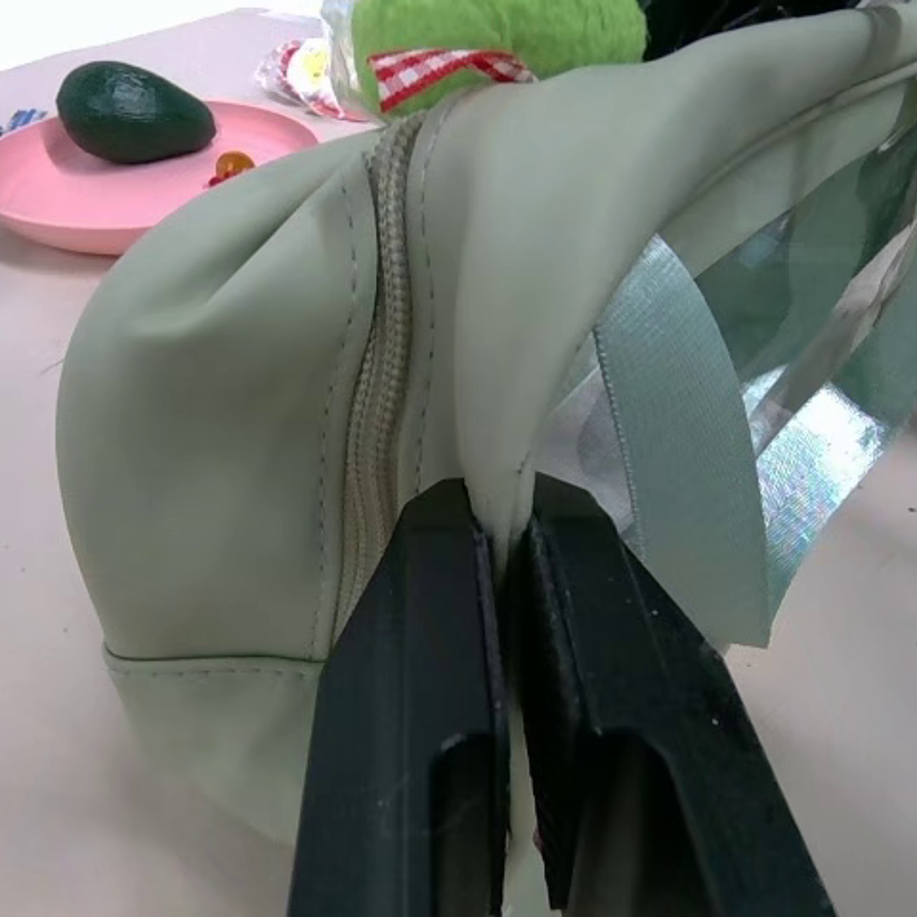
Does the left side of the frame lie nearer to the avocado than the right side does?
yes
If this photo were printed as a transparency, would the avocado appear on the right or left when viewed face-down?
right
